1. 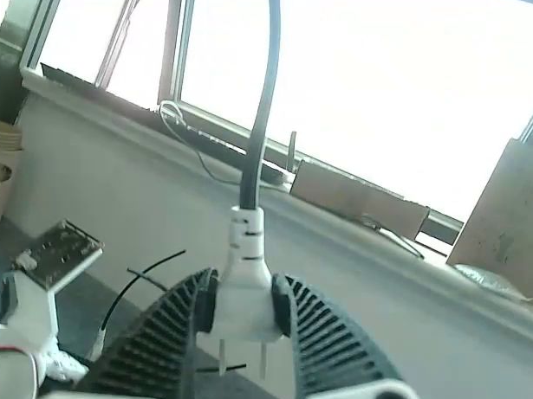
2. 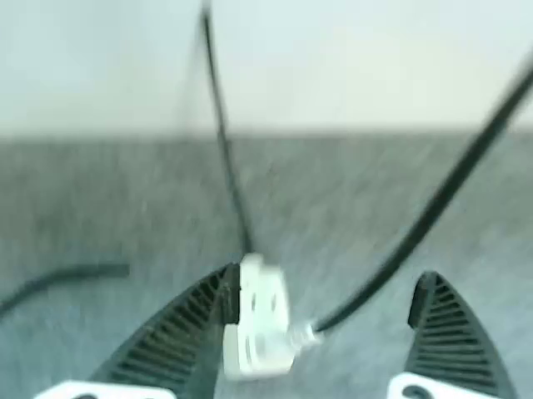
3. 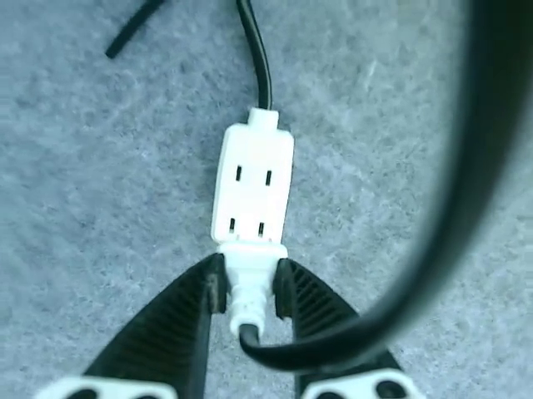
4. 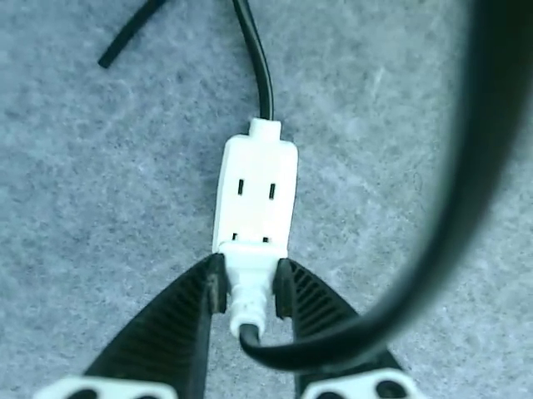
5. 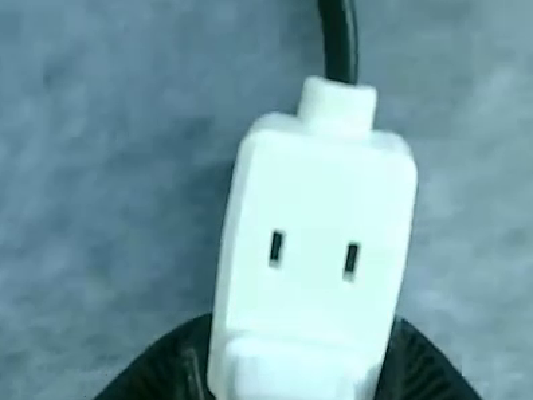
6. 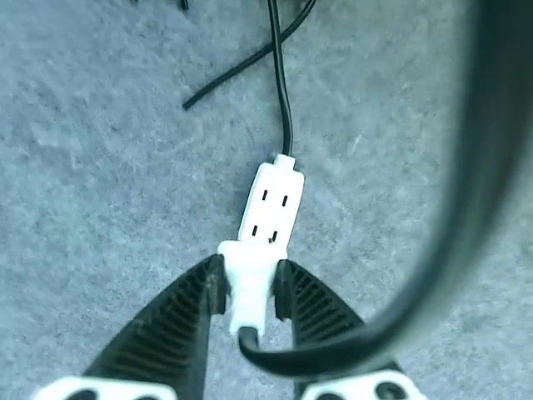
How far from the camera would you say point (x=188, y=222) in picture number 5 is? 11.7 centimetres
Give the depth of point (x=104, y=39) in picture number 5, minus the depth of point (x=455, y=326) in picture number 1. -38.2 centimetres
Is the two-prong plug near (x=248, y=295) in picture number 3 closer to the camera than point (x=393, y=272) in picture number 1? yes
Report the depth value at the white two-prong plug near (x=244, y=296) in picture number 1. 12.1 centimetres
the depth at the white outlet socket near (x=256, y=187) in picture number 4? 13.5 centimetres
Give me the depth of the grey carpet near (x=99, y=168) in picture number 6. 22.2 centimetres
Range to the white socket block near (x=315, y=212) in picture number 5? 9.4 centimetres
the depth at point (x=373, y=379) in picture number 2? 19.5 centimetres
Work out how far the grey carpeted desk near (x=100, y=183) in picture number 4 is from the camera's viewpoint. 15.7 centimetres
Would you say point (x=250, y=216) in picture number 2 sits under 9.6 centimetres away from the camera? no
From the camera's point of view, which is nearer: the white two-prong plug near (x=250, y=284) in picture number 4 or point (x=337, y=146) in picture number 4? the white two-prong plug near (x=250, y=284) in picture number 4
